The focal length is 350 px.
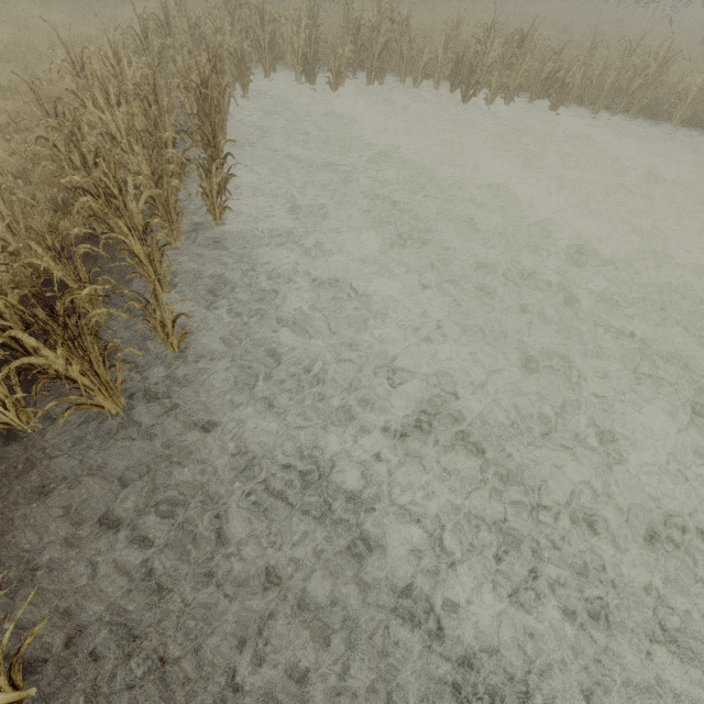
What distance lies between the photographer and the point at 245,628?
9.88ft

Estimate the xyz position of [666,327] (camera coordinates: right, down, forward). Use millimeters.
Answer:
(5559, -438, 6230)

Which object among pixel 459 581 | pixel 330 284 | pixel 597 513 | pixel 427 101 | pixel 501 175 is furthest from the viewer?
pixel 427 101

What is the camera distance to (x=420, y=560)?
3500mm

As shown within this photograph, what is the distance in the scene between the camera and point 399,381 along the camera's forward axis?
15.8 feet

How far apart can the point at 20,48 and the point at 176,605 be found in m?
13.8

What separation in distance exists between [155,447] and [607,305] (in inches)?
296

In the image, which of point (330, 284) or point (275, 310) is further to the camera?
point (330, 284)

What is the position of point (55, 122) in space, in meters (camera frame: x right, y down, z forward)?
(-4.43, -3.43, 5.26)

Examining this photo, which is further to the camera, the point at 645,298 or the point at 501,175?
the point at 501,175

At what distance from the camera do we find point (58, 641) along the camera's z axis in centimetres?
282

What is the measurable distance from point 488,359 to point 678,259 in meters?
6.03

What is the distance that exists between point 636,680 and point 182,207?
8.76 m

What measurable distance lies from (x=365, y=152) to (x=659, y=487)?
9031mm

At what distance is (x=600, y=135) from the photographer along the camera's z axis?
36.7ft

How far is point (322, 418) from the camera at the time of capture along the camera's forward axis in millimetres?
4316

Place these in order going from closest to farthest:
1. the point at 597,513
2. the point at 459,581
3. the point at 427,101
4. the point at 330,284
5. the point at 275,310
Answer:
the point at 459,581, the point at 597,513, the point at 275,310, the point at 330,284, the point at 427,101

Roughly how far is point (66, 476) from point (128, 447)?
578 mm

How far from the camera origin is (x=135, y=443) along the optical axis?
3857mm

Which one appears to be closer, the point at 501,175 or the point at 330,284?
the point at 330,284

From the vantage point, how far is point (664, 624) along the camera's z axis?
341 centimetres

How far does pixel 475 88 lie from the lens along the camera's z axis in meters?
11.8

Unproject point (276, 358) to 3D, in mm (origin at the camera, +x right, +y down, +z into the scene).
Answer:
(-1024, 82, 4785)
